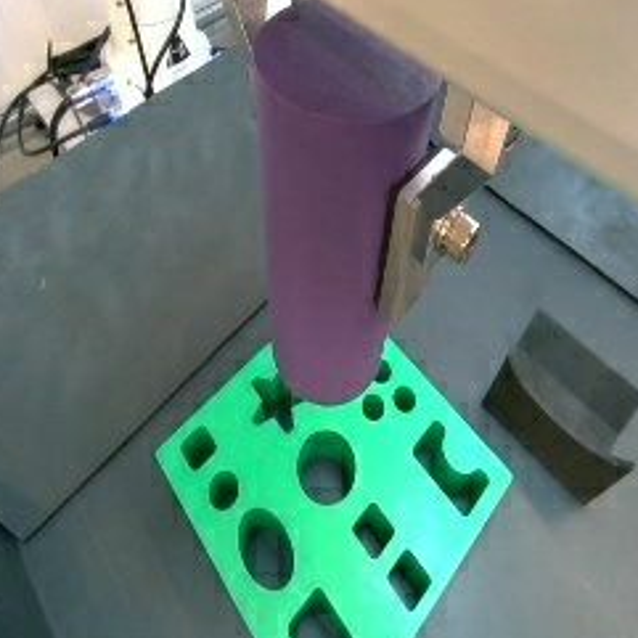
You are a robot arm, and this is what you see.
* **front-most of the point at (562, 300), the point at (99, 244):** the point at (99, 244)
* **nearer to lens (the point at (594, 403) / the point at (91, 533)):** the point at (91, 533)
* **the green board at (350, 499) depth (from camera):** 36.1 cm
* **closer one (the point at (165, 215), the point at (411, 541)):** the point at (411, 541)
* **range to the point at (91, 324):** 39.4 cm
